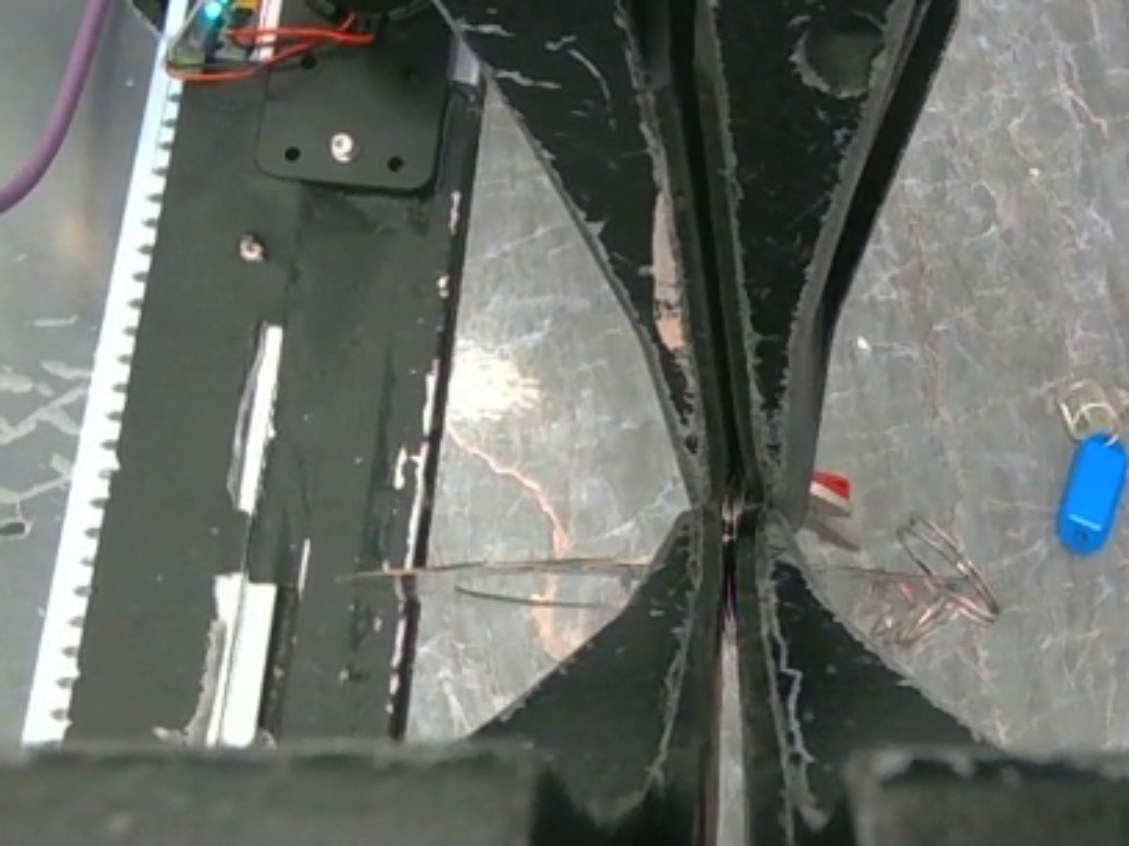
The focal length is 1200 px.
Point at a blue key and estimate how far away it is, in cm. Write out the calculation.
Position in the image: (1105, 463)
Edges: (1078, 550), (1109, 436)
Size in pixels = √((1109 − 1078)² + (550 − 436)²) = 118 px
Physical size ≈ 4.7 cm
Depth = focal length × physical size ÷ size in pixels = 1200 × 4.7 ÷ 118 = 47.8 cm
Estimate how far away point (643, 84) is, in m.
0.108
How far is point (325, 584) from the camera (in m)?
0.439
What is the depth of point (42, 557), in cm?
43.1
